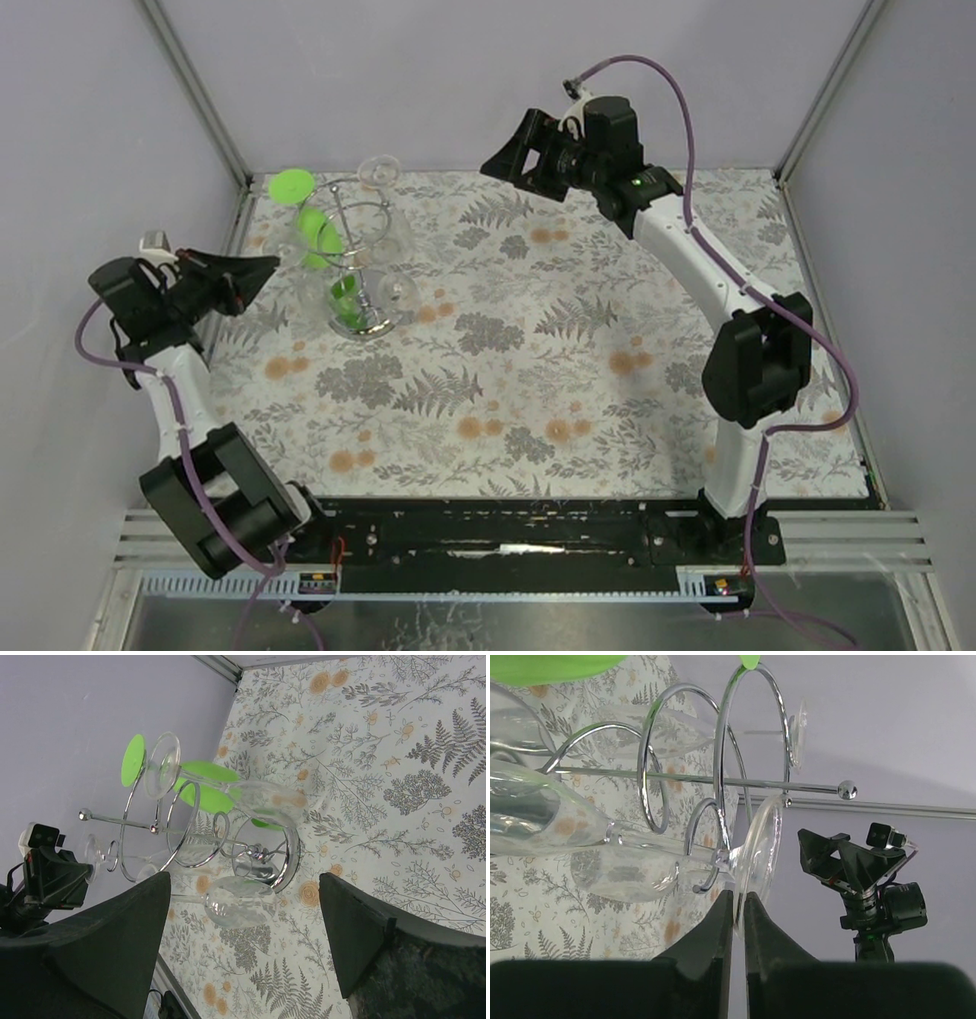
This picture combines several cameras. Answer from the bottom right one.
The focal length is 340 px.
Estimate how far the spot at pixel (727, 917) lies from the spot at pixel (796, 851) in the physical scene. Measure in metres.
1.035 m
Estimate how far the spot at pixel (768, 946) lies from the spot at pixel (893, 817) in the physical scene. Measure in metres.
1.114 m
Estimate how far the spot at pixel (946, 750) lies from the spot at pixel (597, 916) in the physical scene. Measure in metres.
0.785 m
